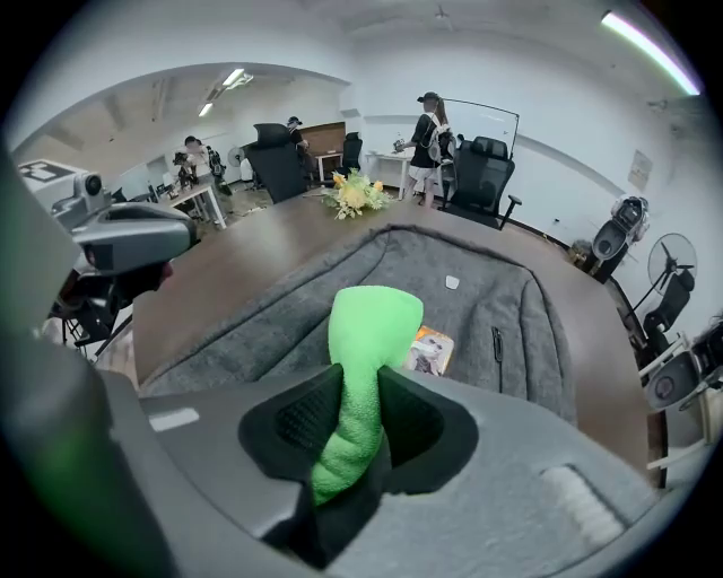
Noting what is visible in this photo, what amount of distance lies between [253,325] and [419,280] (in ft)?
0.665

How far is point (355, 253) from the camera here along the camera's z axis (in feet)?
0.783

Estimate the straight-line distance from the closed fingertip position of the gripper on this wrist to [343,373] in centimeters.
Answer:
1.1

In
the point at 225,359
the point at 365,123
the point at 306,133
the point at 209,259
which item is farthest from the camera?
the point at 306,133

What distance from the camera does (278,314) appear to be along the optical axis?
13.9 cm

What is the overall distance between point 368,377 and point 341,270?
0.139 m

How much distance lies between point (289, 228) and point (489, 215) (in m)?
1.752

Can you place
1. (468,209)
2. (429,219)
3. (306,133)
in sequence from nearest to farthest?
1. (429,219)
2. (468,209)
3. (306,133)

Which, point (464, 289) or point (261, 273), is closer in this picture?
point (464, 289)

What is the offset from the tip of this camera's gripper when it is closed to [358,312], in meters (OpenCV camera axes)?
(0.004, -0.033, 0.011)

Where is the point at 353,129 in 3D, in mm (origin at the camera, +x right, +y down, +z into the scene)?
(-184, -3023, 2682)

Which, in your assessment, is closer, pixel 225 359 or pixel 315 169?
pixel 225 359

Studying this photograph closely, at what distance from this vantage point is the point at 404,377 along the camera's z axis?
3.13 inches

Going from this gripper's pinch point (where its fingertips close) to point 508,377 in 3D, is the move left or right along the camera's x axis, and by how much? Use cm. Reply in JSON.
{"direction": "right", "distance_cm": 14.1}

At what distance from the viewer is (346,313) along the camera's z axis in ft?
0.394

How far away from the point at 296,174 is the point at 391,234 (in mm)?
1302

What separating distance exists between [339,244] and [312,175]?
422.3cm

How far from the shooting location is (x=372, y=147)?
277.4cm

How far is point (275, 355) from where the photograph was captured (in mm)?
122

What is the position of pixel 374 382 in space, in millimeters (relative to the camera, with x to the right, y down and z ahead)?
(7, 59, 93)

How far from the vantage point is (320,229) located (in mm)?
404

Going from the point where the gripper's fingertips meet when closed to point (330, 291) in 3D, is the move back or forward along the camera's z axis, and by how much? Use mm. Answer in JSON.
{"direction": "forward", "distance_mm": 76}

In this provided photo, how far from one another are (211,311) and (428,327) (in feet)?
1.020

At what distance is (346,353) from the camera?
0.103m

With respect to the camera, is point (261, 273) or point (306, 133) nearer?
point (261, 273)

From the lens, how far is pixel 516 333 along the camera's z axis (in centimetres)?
14.9

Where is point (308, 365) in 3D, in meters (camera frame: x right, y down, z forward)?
(-0.043, 0.067, 0.128)
